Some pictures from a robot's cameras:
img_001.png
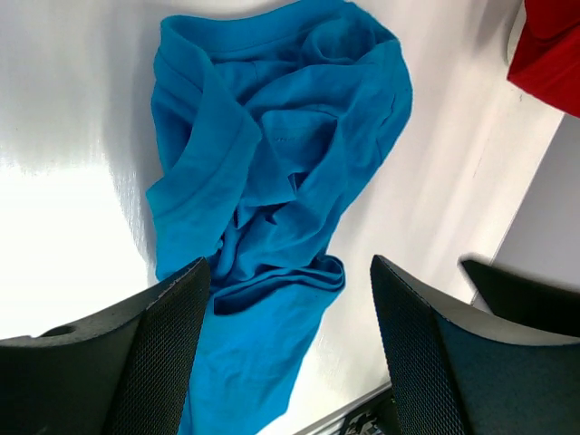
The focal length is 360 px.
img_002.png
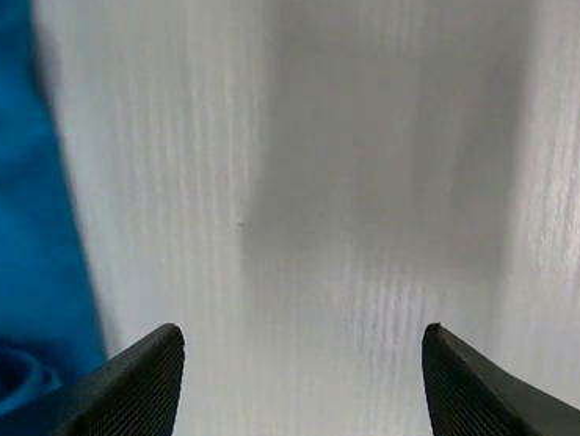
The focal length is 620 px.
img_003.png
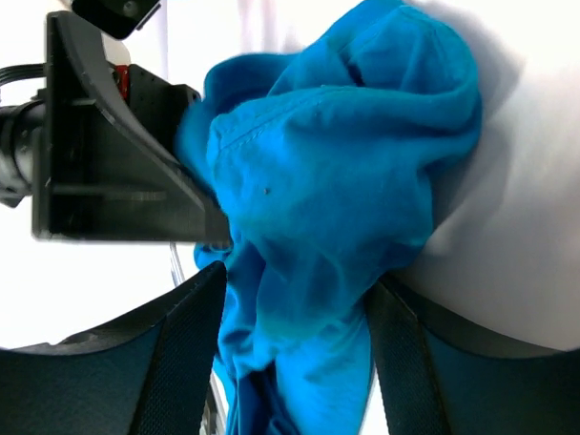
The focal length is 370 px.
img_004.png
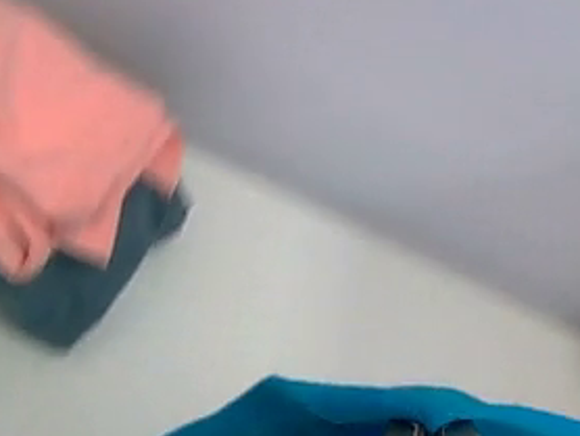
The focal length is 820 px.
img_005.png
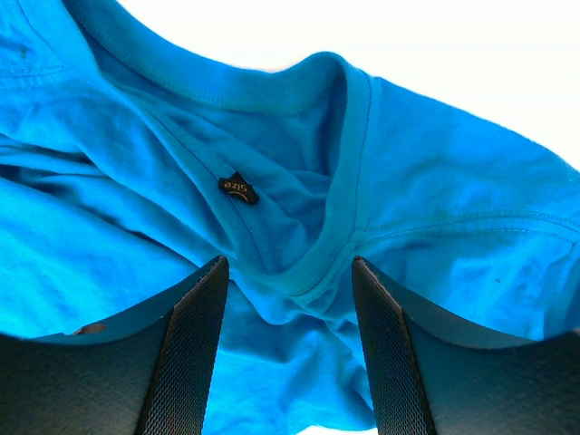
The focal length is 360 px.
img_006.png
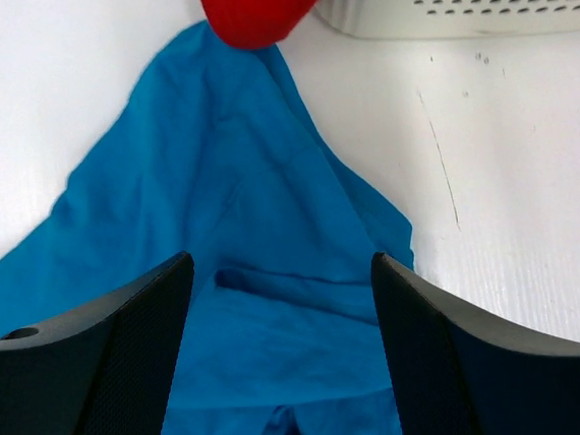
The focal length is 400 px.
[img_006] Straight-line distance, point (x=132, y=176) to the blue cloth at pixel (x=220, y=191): 5.7 centimetres.
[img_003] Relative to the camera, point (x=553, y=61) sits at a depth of 9.3 centimetres.
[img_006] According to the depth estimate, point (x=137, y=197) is 24.2 centimetres from the camera.
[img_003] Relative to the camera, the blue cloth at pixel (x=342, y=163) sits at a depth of 9.9 centimetres.
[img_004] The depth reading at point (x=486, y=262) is 86.8 centimetres.
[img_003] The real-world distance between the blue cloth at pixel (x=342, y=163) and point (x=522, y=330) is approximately 7.0 centimetres.
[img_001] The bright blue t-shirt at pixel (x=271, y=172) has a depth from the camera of 19.6 centimetres.
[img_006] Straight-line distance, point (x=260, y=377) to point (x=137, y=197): 13.1 centimetres.
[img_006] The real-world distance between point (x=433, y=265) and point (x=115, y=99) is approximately 23.6 centimetres.
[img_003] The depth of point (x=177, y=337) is 8.8 centimetres.
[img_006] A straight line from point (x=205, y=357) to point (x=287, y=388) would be 5.1 centimetres long.
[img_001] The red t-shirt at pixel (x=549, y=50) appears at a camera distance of 28.6 centimetres.
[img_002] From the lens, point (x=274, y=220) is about 18.9 centimetres away.
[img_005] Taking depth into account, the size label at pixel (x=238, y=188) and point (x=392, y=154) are 7.1 centimetres apart.
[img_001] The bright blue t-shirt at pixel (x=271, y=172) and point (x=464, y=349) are 14.4 centimetres apart.
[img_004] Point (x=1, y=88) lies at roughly 58.1 centimetres from the camera.
